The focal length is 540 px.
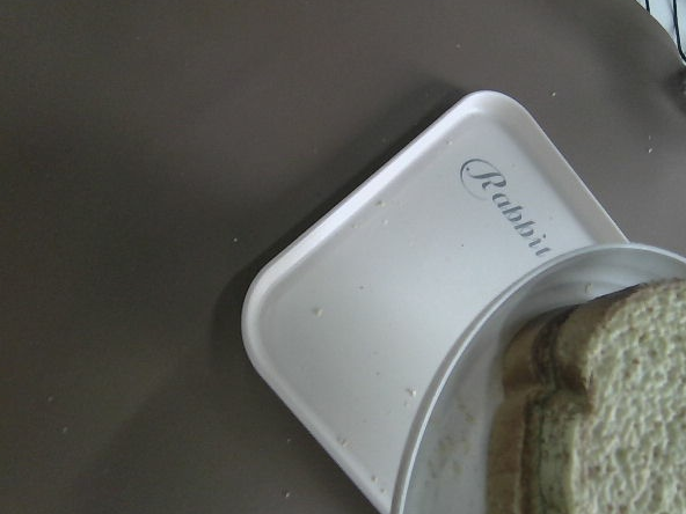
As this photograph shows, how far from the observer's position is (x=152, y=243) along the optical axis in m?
0.238

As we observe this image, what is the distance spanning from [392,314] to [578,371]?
0.417 ft

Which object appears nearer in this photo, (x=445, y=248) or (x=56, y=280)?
(x=56, y=280)

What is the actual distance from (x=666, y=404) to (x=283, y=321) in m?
0.155

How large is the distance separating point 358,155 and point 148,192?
0.355ft

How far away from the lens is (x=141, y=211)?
0.788 ft

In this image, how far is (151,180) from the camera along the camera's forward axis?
245mm

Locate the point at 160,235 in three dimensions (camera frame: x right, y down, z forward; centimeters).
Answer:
(-8.1, -0.9, 24.0)

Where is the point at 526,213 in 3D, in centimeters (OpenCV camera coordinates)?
(10.9, -2.6, 31.9)

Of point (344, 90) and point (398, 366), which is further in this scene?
point (344, 90)

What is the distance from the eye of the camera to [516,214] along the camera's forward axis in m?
0.316

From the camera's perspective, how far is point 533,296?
7.52 inches

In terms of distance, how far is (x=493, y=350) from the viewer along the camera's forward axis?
18.1cm

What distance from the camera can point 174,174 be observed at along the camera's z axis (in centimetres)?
24.9

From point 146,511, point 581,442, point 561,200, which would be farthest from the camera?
point 561,200

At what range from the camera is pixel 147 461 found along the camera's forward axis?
21.7 cm

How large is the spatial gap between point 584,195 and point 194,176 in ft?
0.759

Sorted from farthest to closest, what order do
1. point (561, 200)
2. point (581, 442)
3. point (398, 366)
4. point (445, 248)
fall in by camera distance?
point (561, 200)
point (445, 248)
point (398, 366)
point (581, 442)

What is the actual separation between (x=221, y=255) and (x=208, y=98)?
7.8cm

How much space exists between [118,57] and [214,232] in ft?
0.305

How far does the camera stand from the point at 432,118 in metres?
0.313

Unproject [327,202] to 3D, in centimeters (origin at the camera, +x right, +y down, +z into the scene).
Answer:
(-0.8, -2.8, 27.4)
